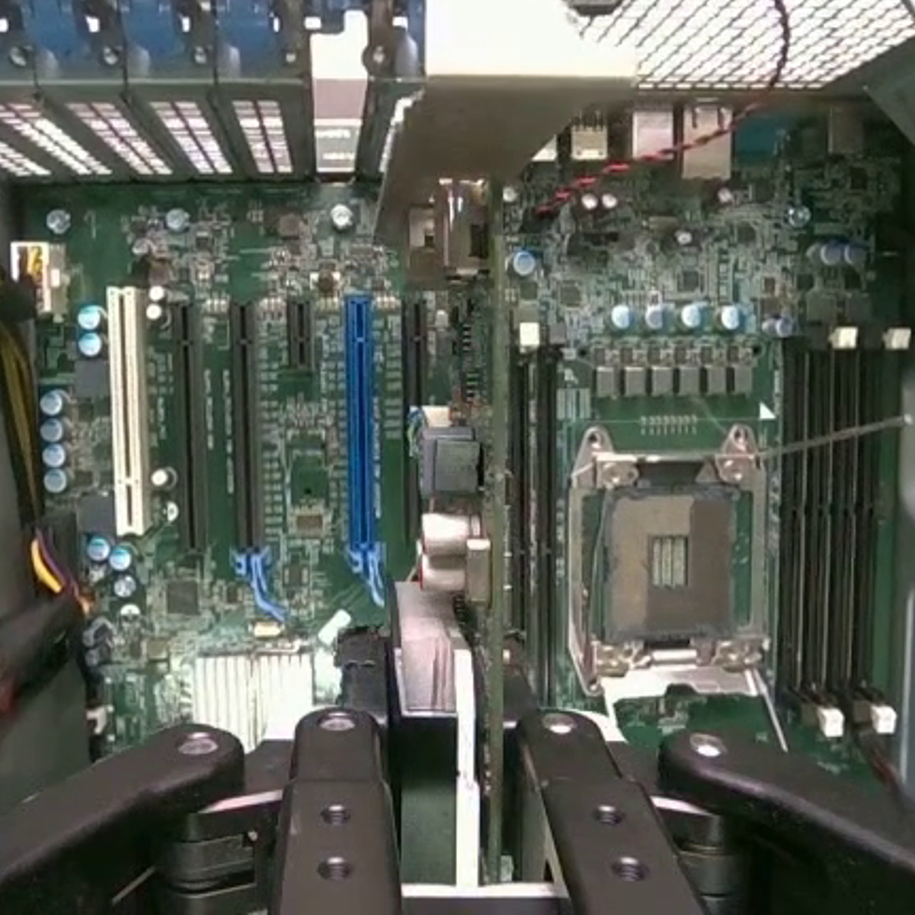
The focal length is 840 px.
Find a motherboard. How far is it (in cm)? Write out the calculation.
Pixel: (268, 427)
Edges: (43, 443), (886, 443)
Size in pixels = 886 - 43 = 843 px
Physical size ~ 31.5 cm
Distance from the camera = focal length * physical size / size in pixels = 840 * 31.5 / 843 = 31.4 cm
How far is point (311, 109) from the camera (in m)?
0.218
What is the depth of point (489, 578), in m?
0.122
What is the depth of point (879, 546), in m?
0.324
